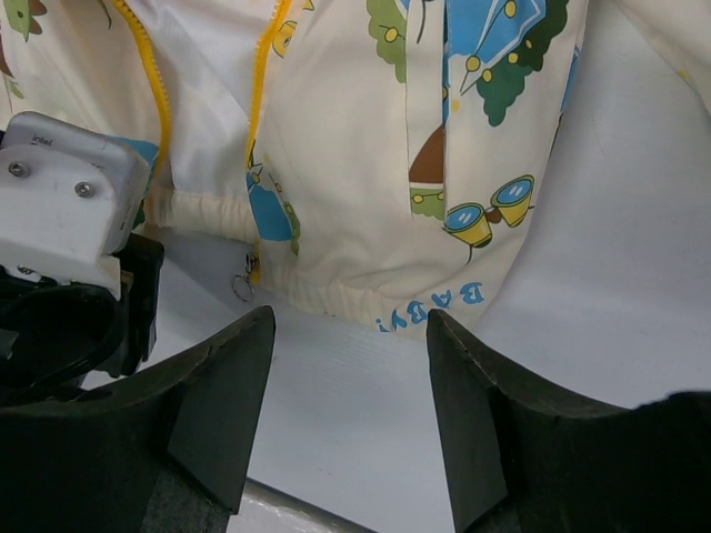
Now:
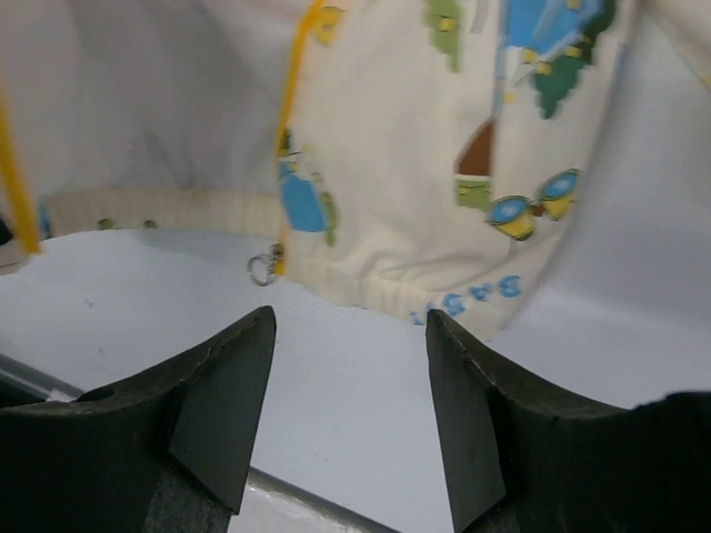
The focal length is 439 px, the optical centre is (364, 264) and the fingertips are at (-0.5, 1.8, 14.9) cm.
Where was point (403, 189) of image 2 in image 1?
[361, 200]
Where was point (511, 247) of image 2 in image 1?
[470, 253]
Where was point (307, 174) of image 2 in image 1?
[270, 185]
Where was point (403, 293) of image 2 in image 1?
[368, 301]
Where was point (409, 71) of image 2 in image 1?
[358, 83]
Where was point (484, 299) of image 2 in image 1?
[448, 306]
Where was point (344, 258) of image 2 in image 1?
[310, 266]
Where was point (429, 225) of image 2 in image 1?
[387, 234]
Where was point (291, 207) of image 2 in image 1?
[259, 216]
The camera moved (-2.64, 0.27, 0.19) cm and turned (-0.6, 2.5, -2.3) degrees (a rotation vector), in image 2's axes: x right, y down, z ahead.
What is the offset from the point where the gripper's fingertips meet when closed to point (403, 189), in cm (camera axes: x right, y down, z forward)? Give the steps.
Same point in image 1: (361, 200)
Lens distortion: small
Without the rotation = (361, 200) rotated by (0.6, -2.5, 2.3) degrees = (344, 195)
Disparity in x = 344 - 403 = -59 px
Pixels from centre = 344 - 364 = -20 px
Depth = (focal length * move right - pixels from centre * move ahead) / disparity = (439 * (-2.64) - (-20) * 0.19) / (-59) = (-1158.96 - (-3.8)) / (-59) = -1155.16 / (-59) = 19.6 cm
Right of the camera = (x - centre x) * depth / focal length = (403 - 364) * 19.6 / 439 = 1.7 cm
Down from the camera = (y - centre y) * depth / focal length = (189 - 264) * 19.6 / 439 = -3.3 cm
Offset = (right, down, depth) - fingertips = (1.7, -3.3, 19.6) - (-0.5, 1.8, 14.9) = (2.2, -5.1, 4.7) cm
If I closed now, would that point be between the fingertips? no
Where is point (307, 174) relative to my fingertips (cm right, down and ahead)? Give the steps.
Same point in image 1: (270, 185)
Lens distortion: small
Without the rotation = (270, 185) rotated by (0.6, -2.5, 2.3) degrees = (253, 175)
Disparity in x = 253 - 307 = -54 px
Pixels from centre = 253 - 364 = -111 px
Depth = (focal length * move right - pixels from centre * move ahead) / disparity = (439 * (-2.64) - (-111) * 0.19) / (-54) = (-1158.96 - (-21.09)) / (-54) = -1137.87 / (-54) = 21.1 cm
Right of the camera = (x - centre x) * depth / focal length = (307 - 364) * 21.1 / 439 = -2.7 cm
Down from the camera = (y - centre y) * depth / focal length = (174 - 264) * 21.1 / 439 = -4.3 cm
Offset = (right, down, depth) - fingertips = (-2.7, -4.3, 21.1) - (-0.5, 1.8, 14.9) = (-2.2, -6.1, 6.2) cm
If I closed now, would that point be between the fingertips? no
